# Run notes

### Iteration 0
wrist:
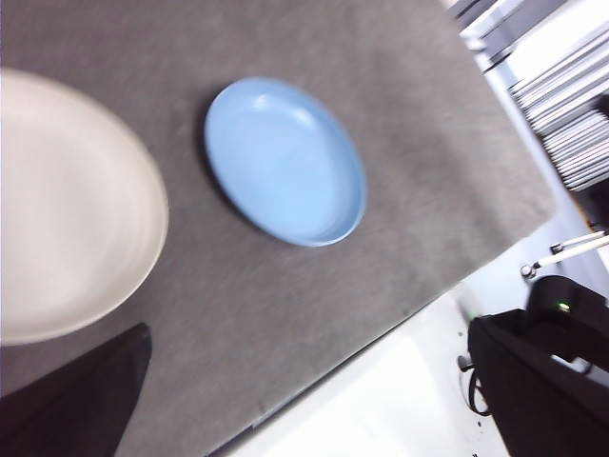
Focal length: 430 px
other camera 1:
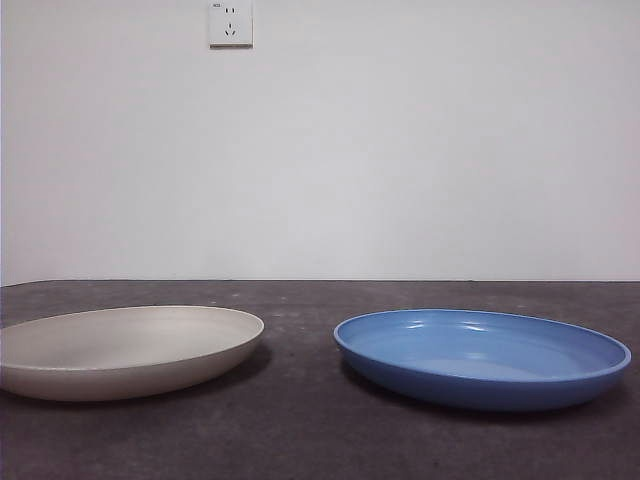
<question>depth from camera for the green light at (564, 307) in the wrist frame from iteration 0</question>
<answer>About 46.8 cm.</answer>

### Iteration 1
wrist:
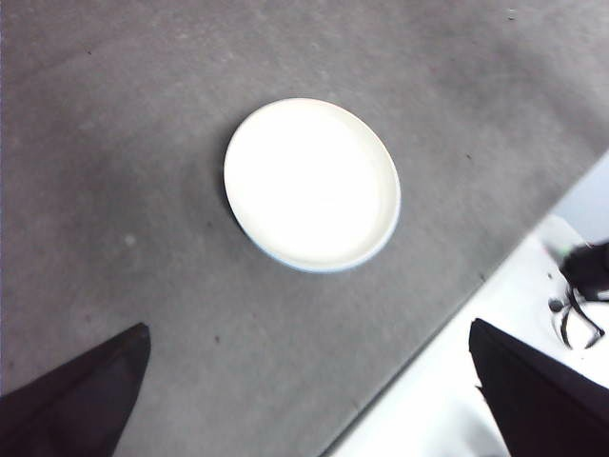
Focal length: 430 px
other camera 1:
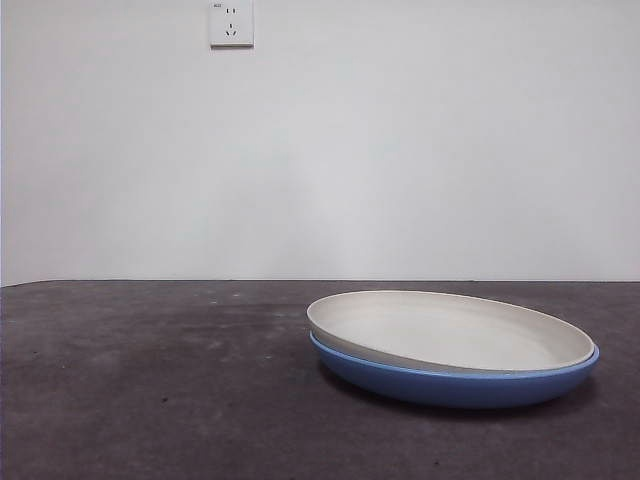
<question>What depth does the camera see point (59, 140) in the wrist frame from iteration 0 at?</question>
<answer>About 34.2 cm.</answer>

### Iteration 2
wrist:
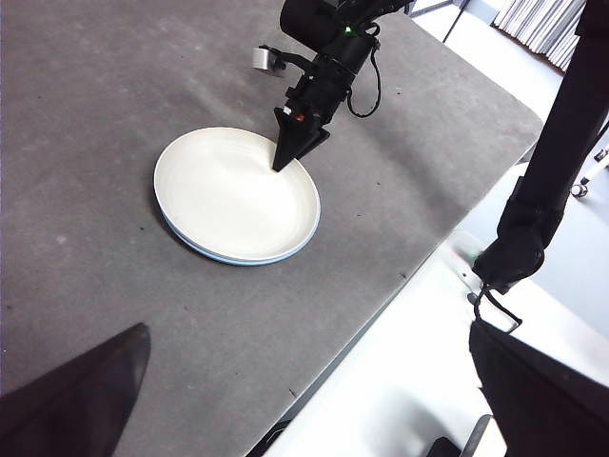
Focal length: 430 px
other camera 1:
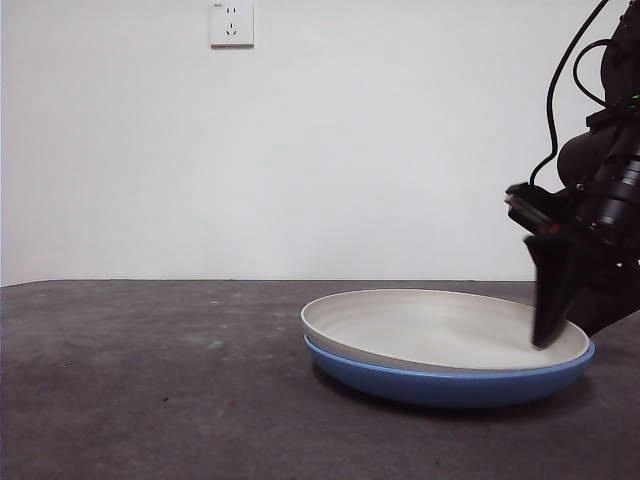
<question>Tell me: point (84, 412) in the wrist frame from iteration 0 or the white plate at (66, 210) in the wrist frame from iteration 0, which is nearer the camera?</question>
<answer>Point (84, 412) in the wrist frame from iteration 0.</answer>
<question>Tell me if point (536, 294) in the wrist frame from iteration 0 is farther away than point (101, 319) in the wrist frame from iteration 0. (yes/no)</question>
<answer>Yes.</answer>
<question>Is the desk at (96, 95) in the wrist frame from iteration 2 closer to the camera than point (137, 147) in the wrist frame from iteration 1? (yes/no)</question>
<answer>No.</answer>
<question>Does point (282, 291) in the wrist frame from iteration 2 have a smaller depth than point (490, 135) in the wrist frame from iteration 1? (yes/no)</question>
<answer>Yes.</answer>
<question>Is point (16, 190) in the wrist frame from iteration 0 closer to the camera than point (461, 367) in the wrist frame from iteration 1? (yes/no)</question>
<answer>Yes.</answer>
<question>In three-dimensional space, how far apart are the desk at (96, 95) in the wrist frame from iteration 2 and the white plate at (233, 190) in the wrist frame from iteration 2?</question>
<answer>About 23.4 cm.</answer>
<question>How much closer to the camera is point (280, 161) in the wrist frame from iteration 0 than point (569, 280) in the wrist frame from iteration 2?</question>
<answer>130.0 cm.</answer>
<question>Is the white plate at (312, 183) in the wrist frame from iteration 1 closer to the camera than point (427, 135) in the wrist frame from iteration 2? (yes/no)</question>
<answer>Yes.</answer>
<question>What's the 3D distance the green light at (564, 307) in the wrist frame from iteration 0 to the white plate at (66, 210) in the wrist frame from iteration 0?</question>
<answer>About 48.9 cm.</answer>
